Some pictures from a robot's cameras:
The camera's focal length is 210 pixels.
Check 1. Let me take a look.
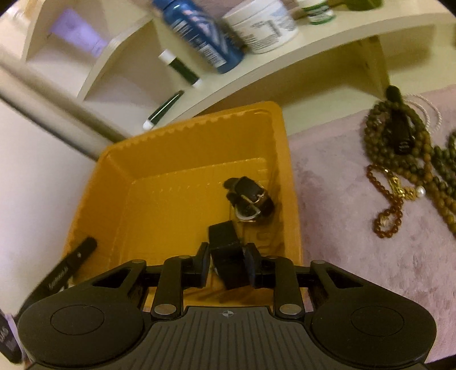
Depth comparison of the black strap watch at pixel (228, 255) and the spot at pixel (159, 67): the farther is the spot at pixel (159, 67).
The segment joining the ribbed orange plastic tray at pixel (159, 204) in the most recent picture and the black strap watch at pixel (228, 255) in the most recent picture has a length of 158 mm.
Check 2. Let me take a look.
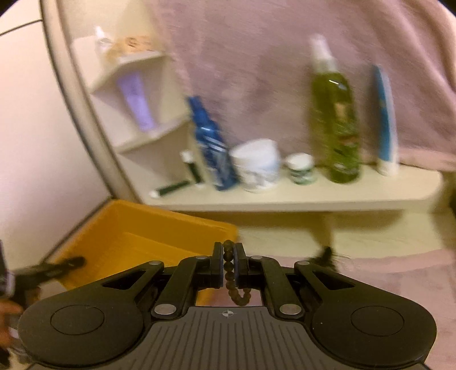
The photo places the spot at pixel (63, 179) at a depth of 429 mm.
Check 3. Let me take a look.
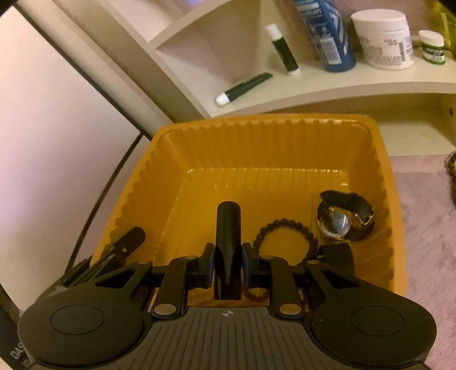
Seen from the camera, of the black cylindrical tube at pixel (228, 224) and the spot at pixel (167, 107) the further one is the spot at pixel (167, 107).
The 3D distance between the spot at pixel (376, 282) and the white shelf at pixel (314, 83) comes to 201 mm.
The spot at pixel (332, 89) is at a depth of 173 mm.
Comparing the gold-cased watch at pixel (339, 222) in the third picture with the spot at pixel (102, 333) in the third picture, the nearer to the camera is the spot at pixel (102, 333) in the third picture.
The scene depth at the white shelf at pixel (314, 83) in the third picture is 193 mm.
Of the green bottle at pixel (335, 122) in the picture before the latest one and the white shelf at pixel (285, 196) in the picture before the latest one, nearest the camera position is the green bottle.
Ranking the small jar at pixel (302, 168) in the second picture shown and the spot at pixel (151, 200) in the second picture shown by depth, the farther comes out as the spot at pixel (151, 200) in the second picture shown.
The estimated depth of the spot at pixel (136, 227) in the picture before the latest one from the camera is 392 mm.
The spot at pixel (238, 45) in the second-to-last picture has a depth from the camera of 234 mm.
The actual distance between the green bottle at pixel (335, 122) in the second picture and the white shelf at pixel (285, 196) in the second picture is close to 111 mm.
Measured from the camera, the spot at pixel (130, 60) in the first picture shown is 262 mm away.
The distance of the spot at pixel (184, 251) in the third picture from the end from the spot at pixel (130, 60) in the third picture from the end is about 298 mm.
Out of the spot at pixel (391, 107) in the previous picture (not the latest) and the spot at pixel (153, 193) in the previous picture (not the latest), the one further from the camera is the spot at pixel (153, 193) in the previous picture (not the latest).
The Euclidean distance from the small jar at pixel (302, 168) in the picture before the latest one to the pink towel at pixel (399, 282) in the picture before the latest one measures 199 mm.
